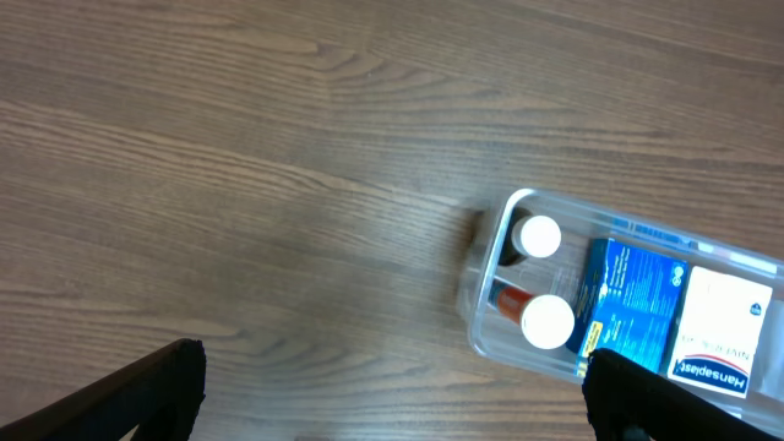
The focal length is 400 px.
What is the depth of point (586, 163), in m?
0.406
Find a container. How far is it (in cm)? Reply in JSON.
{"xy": [543, 276], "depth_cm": 39.9}
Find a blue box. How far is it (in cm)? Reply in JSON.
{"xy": [635, 277], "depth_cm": 36.9}
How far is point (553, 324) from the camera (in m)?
0.254
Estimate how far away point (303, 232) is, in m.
0.380
